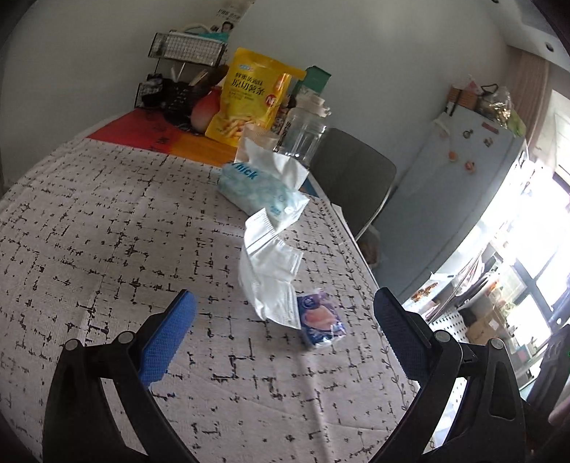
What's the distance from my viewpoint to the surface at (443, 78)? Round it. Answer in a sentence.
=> The camera is separated from the surface at (443, 78) by 78 centimeters.
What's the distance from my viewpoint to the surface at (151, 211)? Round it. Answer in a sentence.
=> The camera is separated from the surface at (151, 211) by 27 centimeters.
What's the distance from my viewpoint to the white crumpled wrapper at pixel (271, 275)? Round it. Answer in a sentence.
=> The camera is separated from the white crumpled wrapper at pixel (271, 275) by 26 centimeters.
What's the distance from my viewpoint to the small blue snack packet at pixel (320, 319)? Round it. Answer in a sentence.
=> The camera is separated from the small blue snack packet at pixel (320, 319) by 24 centimeters.
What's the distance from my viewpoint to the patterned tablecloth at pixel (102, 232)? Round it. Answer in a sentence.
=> The camera is separated from the patterned tablecloth at pixel (102, 232) by 21 centimeters.
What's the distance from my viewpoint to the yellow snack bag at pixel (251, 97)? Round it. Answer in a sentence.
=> The camera is separated from the yellow snack bag at pixel (251, 97) by 53 centimeters.
